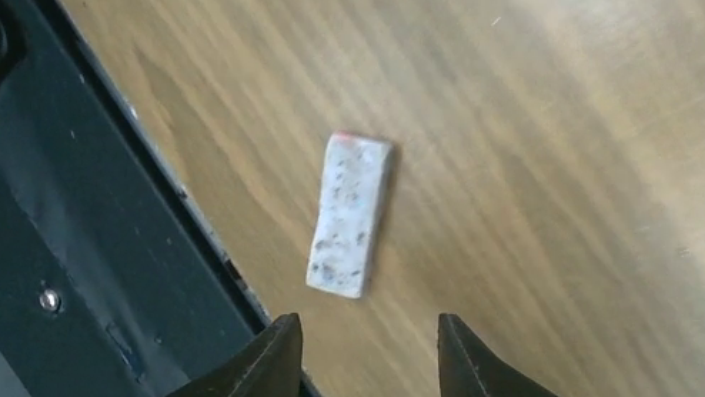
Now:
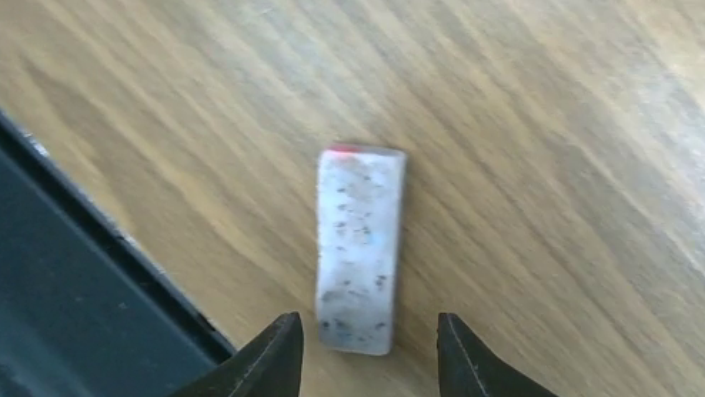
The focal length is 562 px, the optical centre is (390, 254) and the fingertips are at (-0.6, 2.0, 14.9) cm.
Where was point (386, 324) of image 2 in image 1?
[361, 272]
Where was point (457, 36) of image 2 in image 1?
[441, 63]
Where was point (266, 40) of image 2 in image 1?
[306, 52]
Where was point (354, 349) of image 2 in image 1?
[334, 290]
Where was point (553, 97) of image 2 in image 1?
[505, 114]
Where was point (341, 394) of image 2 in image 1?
[320, 332]
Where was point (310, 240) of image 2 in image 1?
[314, 203]
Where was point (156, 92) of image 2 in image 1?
[222, 80]
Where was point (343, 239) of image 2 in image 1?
[336, 201]
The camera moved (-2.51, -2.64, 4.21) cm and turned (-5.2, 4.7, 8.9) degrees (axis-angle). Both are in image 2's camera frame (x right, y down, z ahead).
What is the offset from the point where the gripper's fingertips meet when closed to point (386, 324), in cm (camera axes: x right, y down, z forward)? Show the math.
Match in image 1: (361, 272)
Lens distortion: small
With the camera's turn undone = (361, 272) rotated by (5.2, -4.7, -8.9) degrees = (314, 229)
Shift in y = 229 - 324 = -95 px
Pixels from centre = 229 - 254 = -25 px
Depth = (focal length * move down - pixels from centre * move ahead) / shift = (562 * (-2.64) - (-25) * 4.21) / (-95) = (-1483.68 - (-105.25)) / (-95) = -1378.43 / (-95) = 14.5 cm
Right of the camera = (x - centre x) * depth / focal length = (386 - 390) * 14.5 / 562 = -0.1 cm
Down from the camera = (y - centre y) * depth / focal length = (324 - 254) * 14.5 / 562 = 1.8 cm
Offset = (right, down, depth) - fingertips = (-0.1, 1.8, 14.5) - (-0.6, 2.0, 14.9) = (0.5, -0.2, -0.4) cm
Between the fingers? yes
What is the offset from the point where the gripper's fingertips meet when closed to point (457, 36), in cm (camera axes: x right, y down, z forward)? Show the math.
Match in image 1: (441, 63)
Lens distortion: small
With the camera's turn undone = (441, 63) rotated by (5.2, -4.7, -8.9) degrees = (361, 2)
Shift in x = 361 - 457 = -96 px
Pixels from centre = 361 - 390 = -29 px
Depth = (focal length * move right - pixels from centre * move ahead) / shift = (562 * (-2.51) - (-29) * 4.21) / (-96) = (-1410.62 - (-122.09)) / (-96) = -1288.53 / (-96) = 13.4 cm
Right of the camera = (x - centre x) * depth / focal length = (457 - 390) * 13.4 / 562 = 1.6 cm
Down from the camera = (y - centre y) * depth / focal length = (36 - 254) * 13.4 / 562 = -5.2 cm
Offset = (right, down, depth) - fingertips = (1.6, -5.2, 13.4) - (-0.6, 2.0, 14.9) = (2.2, -7.2, -1.5) cm
Between the fingers? no
